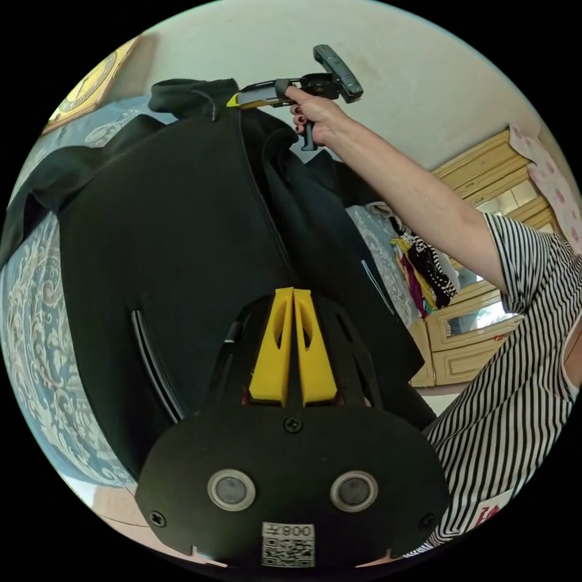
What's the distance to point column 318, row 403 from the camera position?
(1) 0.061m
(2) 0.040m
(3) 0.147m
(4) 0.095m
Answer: 1
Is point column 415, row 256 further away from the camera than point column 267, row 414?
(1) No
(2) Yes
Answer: 2
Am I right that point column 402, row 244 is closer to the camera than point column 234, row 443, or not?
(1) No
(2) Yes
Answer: 1
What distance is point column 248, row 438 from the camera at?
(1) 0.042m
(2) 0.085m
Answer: 1
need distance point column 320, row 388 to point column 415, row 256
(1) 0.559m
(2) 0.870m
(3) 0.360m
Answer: 2
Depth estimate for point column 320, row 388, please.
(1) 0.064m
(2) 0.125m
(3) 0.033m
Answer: 1
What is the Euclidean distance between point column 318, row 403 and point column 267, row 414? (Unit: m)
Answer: 0.023m
